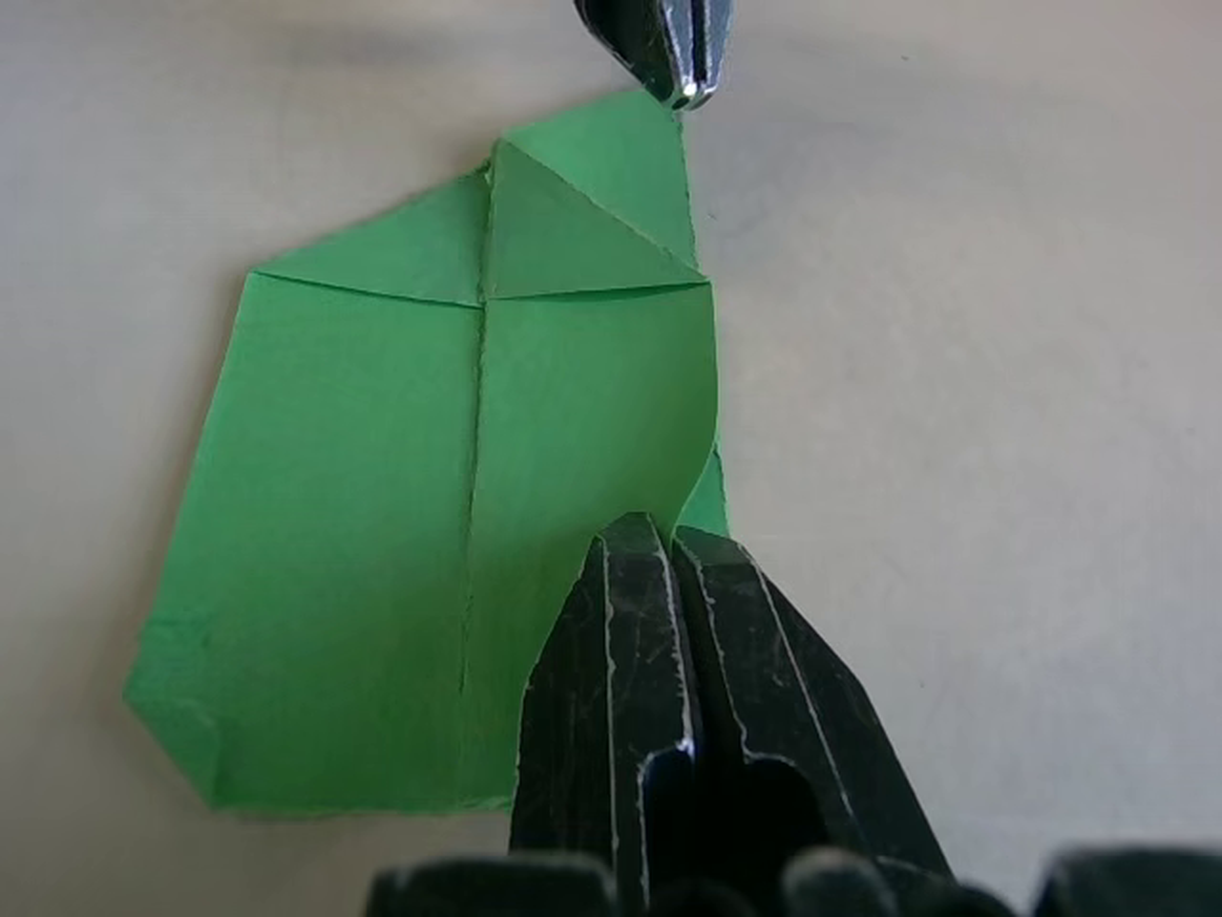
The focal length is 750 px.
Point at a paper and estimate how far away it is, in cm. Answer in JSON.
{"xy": [472, 377], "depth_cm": 12.1}
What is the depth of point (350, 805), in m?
0.087
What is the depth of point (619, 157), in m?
0.150
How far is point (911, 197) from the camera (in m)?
0.165
